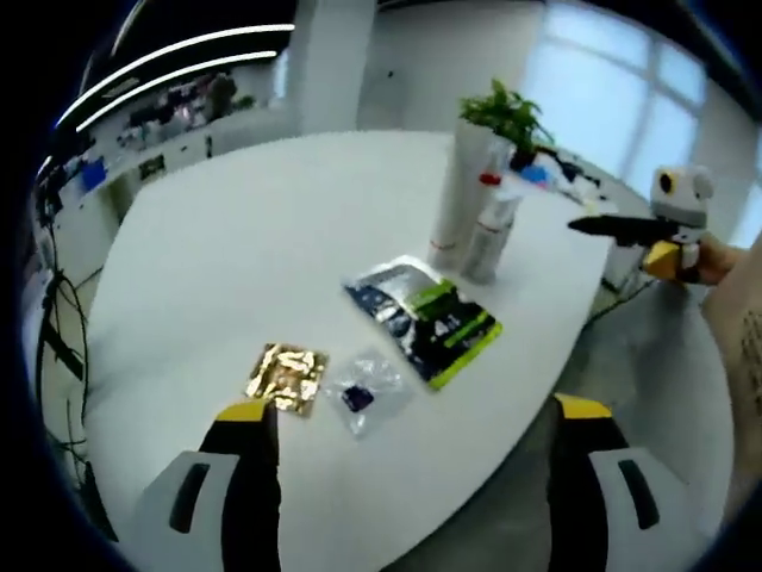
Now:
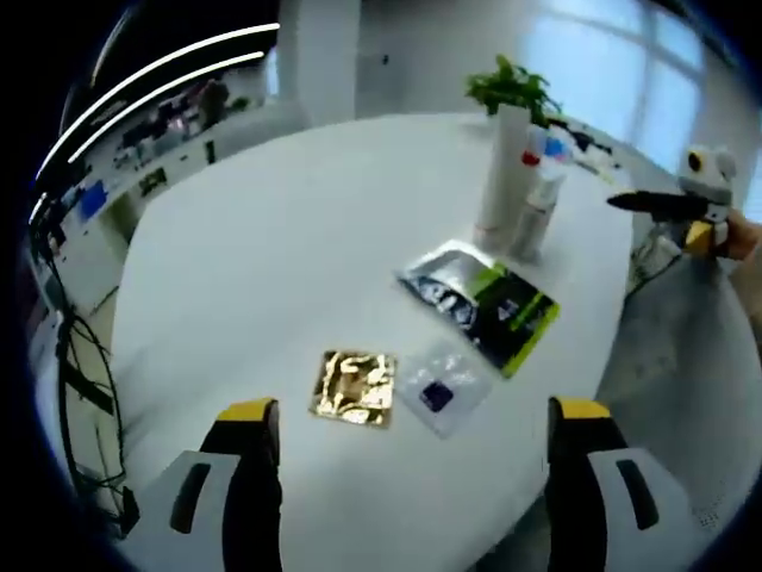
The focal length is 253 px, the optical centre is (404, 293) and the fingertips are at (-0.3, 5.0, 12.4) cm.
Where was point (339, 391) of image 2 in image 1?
[272, 380]
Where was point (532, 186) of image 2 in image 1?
[485, 205]
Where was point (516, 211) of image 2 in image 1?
[470, 230]
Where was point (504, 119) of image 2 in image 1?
[460, 136]
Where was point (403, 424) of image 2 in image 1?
[321, 418]
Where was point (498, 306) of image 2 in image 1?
[437, 321]
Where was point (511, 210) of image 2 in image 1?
[466, 229]
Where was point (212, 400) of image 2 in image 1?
[167, 378]
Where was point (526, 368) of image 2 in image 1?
[456, 383]
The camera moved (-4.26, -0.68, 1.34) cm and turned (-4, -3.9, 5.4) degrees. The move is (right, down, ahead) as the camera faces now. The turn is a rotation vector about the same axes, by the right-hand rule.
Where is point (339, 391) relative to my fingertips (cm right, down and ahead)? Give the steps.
Same point in image 1: (272, 380)
Lens distortion: too large to triangulate
Estimated depth: about 18.8 cm
Right of the camera: about -5.3 cm
Down from the camera: about 7.9 cm
From the fingertips = (right, down, depth) - fingertips = (-5.3, 7.9, 18.8) - (-0.3, 5.0, 12.4) = (-5.0, 2.9, 6.4) cm
If I closed now, would that point be between the fingertips? no
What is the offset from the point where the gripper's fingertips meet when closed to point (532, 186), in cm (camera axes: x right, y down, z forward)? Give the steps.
Same point in image 1: (485, 205)
Lens distortion: too large to triangulate
Estimated depth: about 23.8 cm
Right of the camera: about 14.3 cm
Down from the camera: about -11.9 cm
From the fingertips = (right, down, depth) - fingertips = (14.3, -11.9, 23.8) - (-0.3, 5.0, 12.4) = (14.6, -16.9, 11.4) cm
If I closed now, would that point be between the fingertips? no
